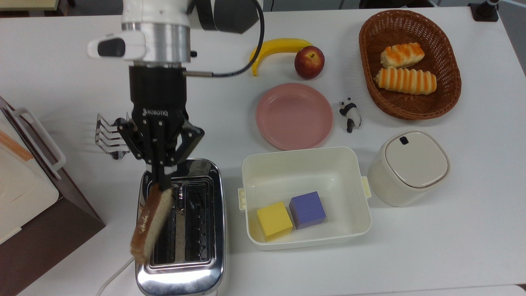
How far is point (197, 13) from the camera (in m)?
0.532
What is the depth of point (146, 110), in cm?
50.8
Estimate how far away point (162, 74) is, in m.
0.471
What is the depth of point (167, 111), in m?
0.497
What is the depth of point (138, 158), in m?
0.526
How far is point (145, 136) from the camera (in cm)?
50.9
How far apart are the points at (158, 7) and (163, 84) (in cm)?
9.4
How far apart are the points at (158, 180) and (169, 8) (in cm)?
23.2
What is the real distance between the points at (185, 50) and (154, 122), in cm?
10.7
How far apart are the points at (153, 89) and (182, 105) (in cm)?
4.5
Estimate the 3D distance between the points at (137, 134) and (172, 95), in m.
0.098
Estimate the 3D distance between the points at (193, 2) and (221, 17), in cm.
4.3
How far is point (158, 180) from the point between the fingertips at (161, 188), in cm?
2.0
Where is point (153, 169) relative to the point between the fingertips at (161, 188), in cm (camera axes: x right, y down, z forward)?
-0.7, -2.9, -1.5
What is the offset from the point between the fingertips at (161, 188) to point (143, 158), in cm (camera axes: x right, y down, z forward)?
-2.4, -4.5, -0.7
